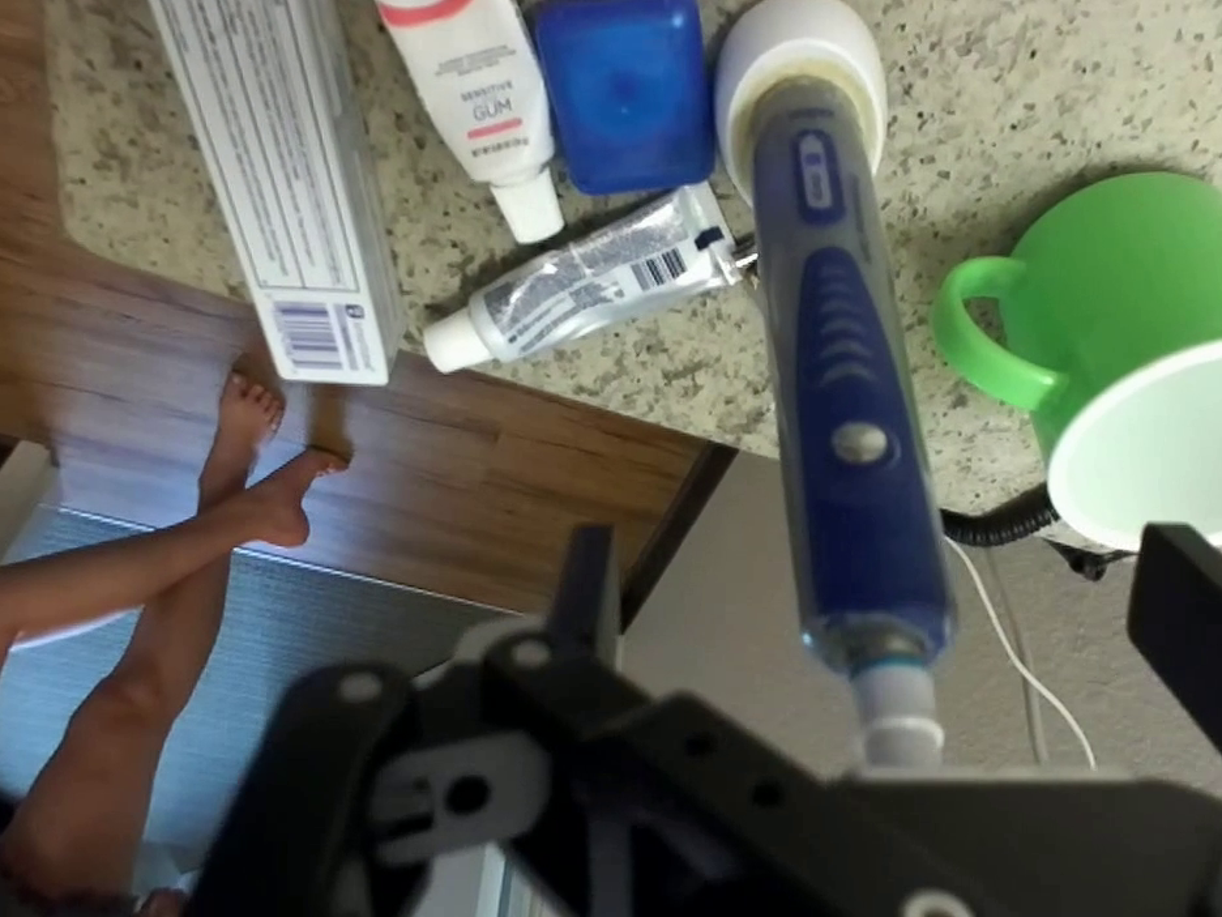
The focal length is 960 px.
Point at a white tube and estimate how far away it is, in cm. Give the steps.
Pixel: (477, 89)
Edges: (430, 119), (539, 66)
Apparent size = sqrt((539 - 430)^2 + (119 - 66)^2) = 121 px
True size: about 3.4 cm
Distance from the camera = focal length * true size / apparent size = 960 * 3.4 / 121 = 27.0 cm
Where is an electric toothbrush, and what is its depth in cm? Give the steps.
Pixel: (846, 355)
Edges: (779, 435), (915, 418)
Apparent size = sqrt((915 - 779)^2 + (435 - 418)^2) = 137 px
True size: about 2.3 cm
Distance from the camera = focal length * true size / apparent size = 960 * 2.3 / 137 = 16.1 cm
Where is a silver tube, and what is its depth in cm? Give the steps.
Pixel: (593, 284)
Edges: (425, 337), (726, 229)
Apparent size = sqrt((726 - 425)^2 + (337 - 229)^2) = 320 px
True size: about 10.1 cm
Distance from the camera = focal length * true size / apparent size = 960 * 10.1 / 320 = 30.3 cm
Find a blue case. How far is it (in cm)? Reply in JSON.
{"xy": [624, 89], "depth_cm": 24.6}
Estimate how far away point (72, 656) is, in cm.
206.9
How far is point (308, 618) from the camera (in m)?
2.097
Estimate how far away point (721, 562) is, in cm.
157.9
